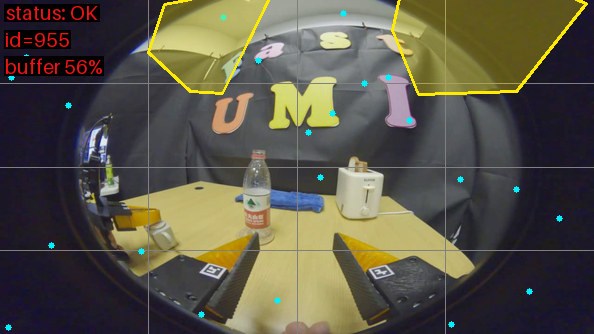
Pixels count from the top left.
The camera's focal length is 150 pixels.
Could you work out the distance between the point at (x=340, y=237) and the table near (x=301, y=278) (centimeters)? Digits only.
14.6

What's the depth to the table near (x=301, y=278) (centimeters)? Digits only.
18.7

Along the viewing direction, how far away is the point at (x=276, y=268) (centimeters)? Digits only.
21.2

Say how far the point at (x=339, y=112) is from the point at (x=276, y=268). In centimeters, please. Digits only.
66.3

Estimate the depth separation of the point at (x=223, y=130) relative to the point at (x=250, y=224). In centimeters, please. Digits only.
53.6

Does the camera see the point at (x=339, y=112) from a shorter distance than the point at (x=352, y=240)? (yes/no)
No

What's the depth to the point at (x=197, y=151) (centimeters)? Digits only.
96.2

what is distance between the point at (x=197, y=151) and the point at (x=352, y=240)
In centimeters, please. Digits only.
120.9

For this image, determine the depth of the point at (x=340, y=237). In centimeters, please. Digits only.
13.0

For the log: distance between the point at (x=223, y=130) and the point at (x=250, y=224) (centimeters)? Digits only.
78.2

